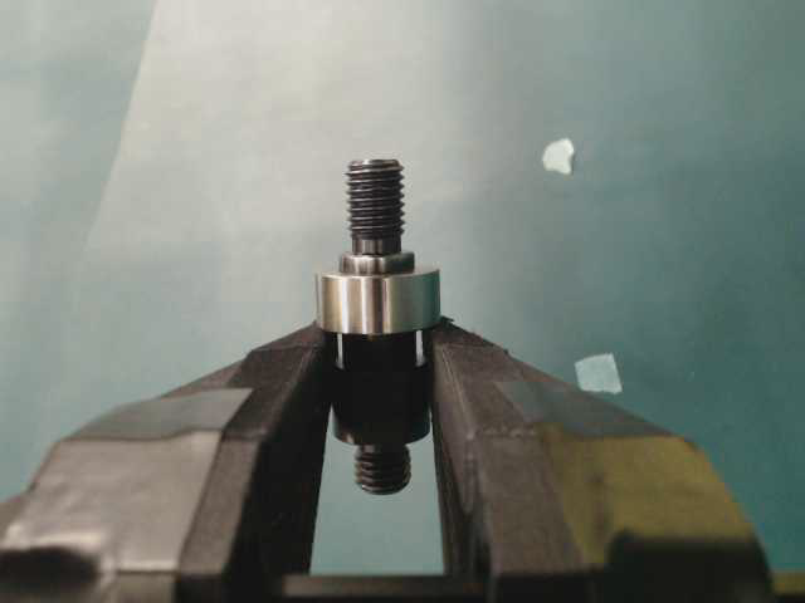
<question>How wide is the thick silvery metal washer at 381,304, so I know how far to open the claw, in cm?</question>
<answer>I'd say 1.0 centimeters.</answer>
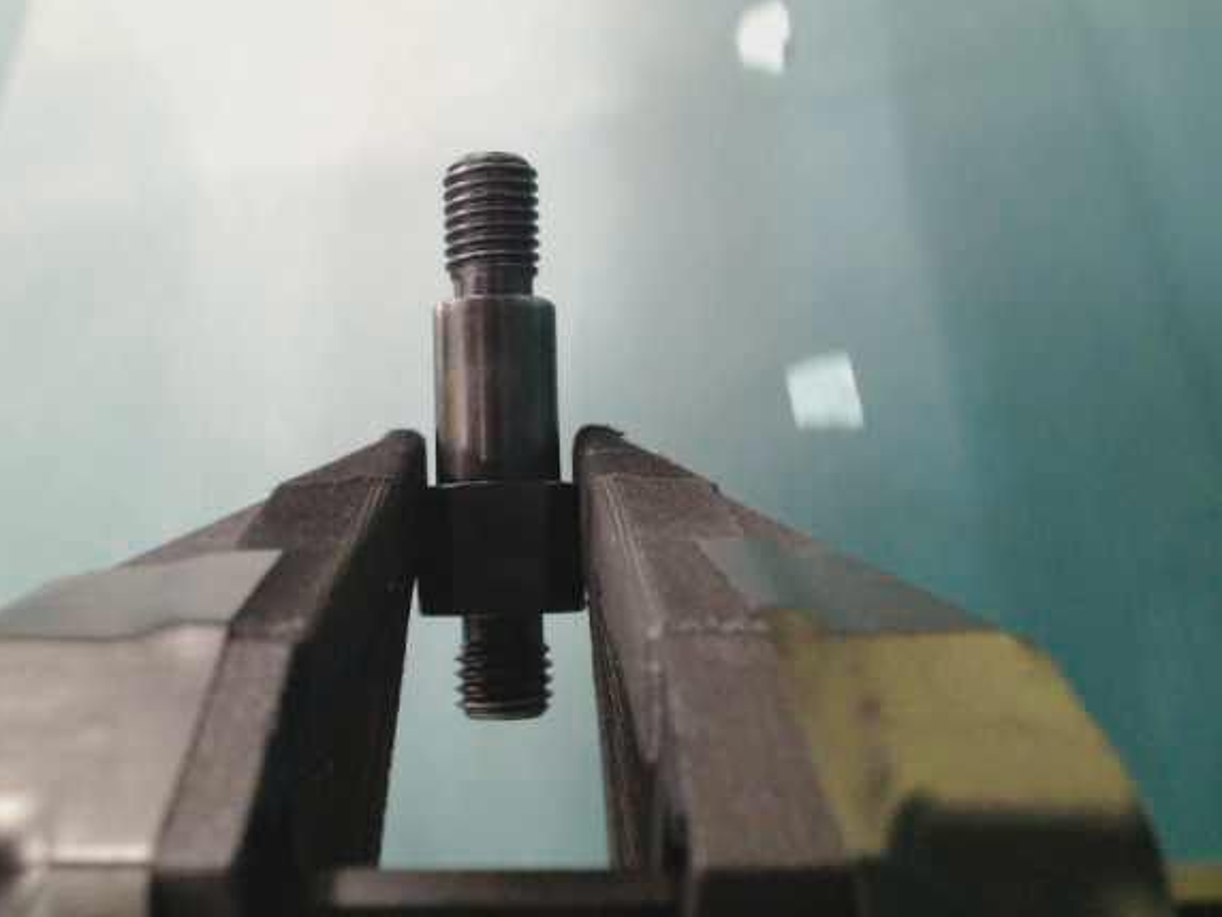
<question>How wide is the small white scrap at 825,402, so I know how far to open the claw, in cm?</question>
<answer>I'd say 1.1 centimeters.</answer>
